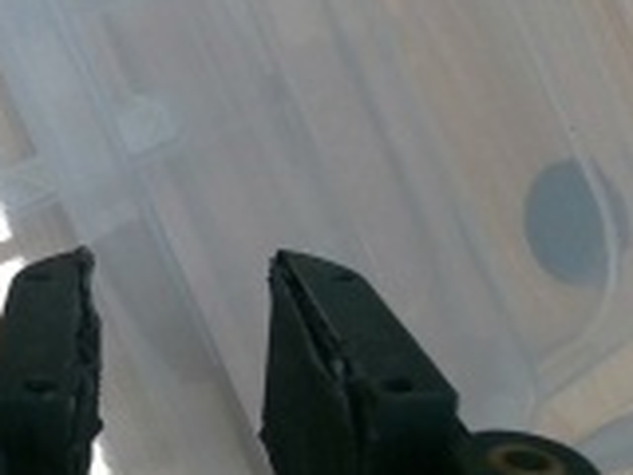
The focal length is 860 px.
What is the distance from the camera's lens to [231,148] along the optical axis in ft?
0.942

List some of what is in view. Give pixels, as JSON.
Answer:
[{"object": "clear lid", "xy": [460, 73]}]

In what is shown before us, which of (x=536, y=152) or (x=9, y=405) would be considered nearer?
(x=9, y=405)

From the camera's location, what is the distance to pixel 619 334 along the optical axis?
0.359 metres

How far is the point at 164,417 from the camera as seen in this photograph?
263 mm

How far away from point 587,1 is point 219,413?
0.732 feet

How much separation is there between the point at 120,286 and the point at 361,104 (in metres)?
0.110

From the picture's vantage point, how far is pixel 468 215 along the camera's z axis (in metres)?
0.331

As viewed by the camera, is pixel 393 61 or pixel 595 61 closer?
pixel 393 61

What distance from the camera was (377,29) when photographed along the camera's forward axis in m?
0.322

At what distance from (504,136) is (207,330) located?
0.140 m

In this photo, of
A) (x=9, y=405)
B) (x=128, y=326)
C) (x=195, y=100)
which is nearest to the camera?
(x=9, y=405)

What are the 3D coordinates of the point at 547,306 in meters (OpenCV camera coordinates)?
(0.082, 0.026, 0.344)

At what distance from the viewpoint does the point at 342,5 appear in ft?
1.038

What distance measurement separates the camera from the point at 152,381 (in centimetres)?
26.3

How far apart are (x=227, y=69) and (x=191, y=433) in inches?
4.73

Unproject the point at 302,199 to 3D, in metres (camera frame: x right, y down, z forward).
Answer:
(-0.006, -0.013, 0.298)

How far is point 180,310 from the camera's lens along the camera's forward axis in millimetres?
270
